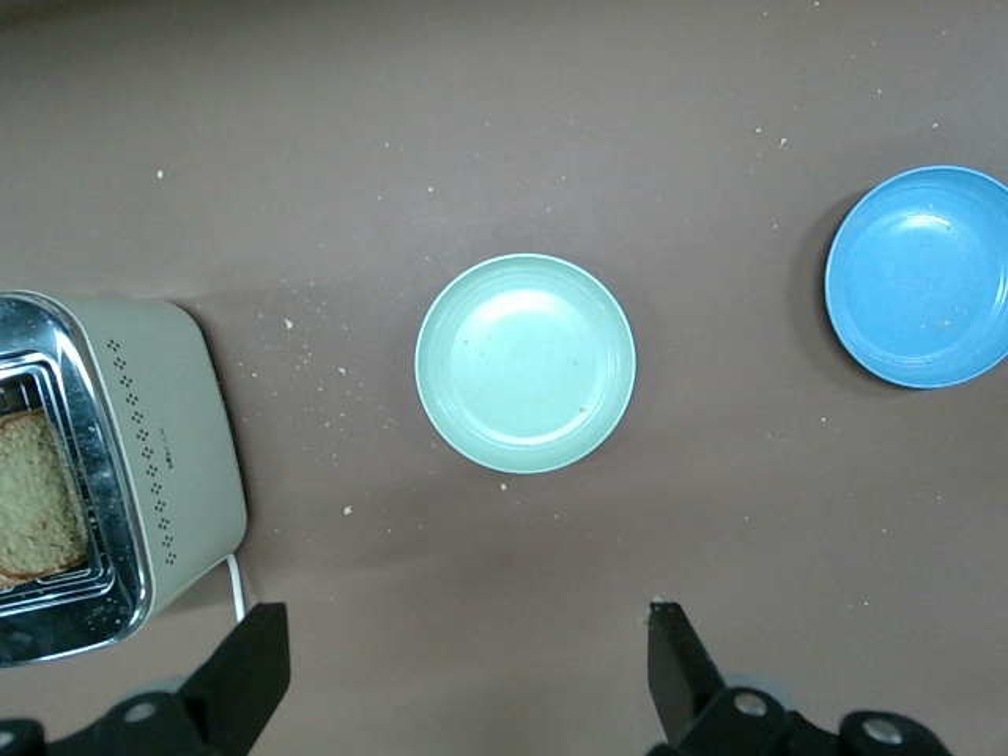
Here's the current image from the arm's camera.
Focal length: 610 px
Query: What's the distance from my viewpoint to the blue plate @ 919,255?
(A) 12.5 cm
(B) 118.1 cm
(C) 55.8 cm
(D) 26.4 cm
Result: C
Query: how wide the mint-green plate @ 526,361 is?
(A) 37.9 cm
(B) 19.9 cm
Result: B
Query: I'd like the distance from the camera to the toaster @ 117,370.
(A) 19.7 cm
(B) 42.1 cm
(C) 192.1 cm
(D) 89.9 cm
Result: B
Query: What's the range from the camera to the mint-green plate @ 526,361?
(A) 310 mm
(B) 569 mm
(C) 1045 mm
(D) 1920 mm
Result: B
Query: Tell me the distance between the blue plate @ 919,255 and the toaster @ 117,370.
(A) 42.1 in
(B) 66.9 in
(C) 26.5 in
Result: C
